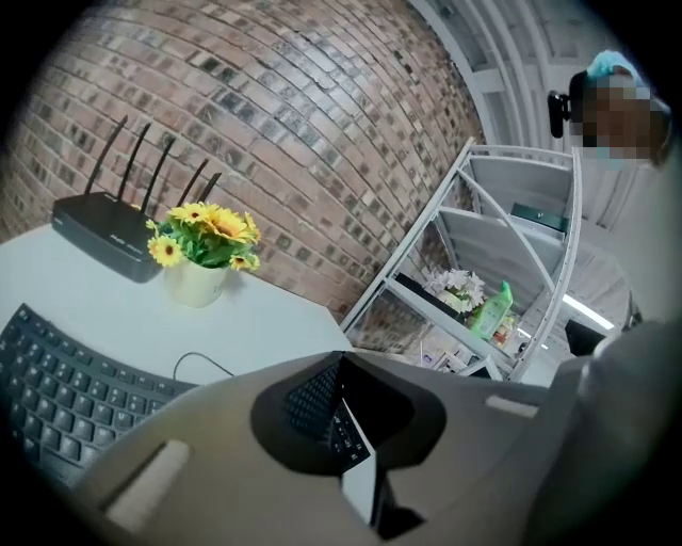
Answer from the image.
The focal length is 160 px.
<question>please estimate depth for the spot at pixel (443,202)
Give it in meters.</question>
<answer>about 0.756m</answer>
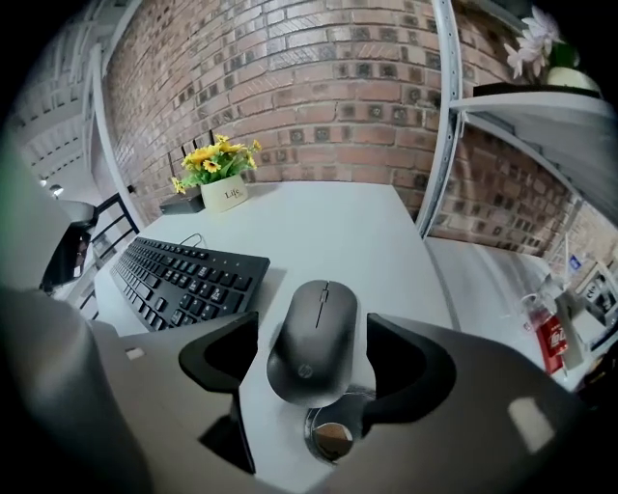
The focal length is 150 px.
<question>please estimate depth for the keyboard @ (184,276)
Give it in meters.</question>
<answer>about 0.143m</answer>
